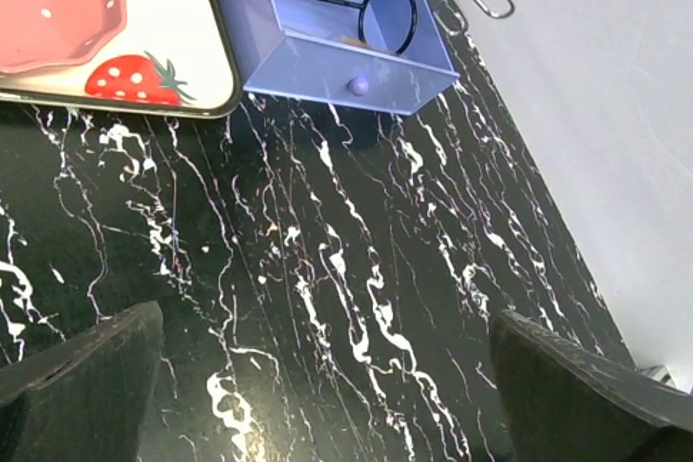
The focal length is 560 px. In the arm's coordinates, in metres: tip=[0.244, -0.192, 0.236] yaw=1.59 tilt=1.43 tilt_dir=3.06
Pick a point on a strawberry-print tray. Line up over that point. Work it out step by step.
Strawberry-print tray: at (166, 65)
Spot straight below the gripper: (90, 448)
Gap right in the image: about -0.010 m, after correcting for the viewing angle (in raw pixels, the point is right of the landing spot)
Gap up in the image: about 0.288 m
Image right, in the arm's axes = (cos(yaw), sin(yaw)) = (cos(1.59), sin(1.59)) = (-0.019, 1.000)
Image up, in the arm's axes = (-sin(yaw), cos(yaw)) = (-1.000, -0.019)
Move = gap right * image right + gap up * image up = -0.010 * (-0.019, 1.000) + 0.288 * (-1.000, -0.019) = (-0.288, -0.015) m
New position = tip + move = (0.244, -0.192) + (-0.288, -0.015) = (-0.044, -0.207) m
Length of the move = sqrt((-0.288)^2 + (-0.015)^2) = 0.288 m
Lined up already (within 0.02 m)? 0.288 >= 0.02, so no
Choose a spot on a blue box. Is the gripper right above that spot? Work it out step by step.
Blue box: at (293, 53)
Spot straight below the gripper: (90, 448)
Gap right in the image: about 0.076 m
Gap up in the image: about 0.313 m
Image right, in the arm's axes = (cos(yaw), sin(yaw)) = (cos(1.59), sin(1.59)) = (-0.019, 1.000)
Image up, in the arm's axes = (-sin(yaw), cos(yaw)) = (-1.000, -0.019)
Move = gap right * image right + gap up * image up = 0.076 * (-0.019, 1.000) + 0.313 * (-1.000, -0.019) = (-0.314, 0.070) m
New position = tip + move = (0.244, -0.192) + (-0.314, 0.070) = (-0.070, -0.122) m
Length of the move = sqrt((-0.314)^2 + 0.070^2) = 0.322 m
Lined up (within 0.02 m)? 0.322 >= 0.02, so no
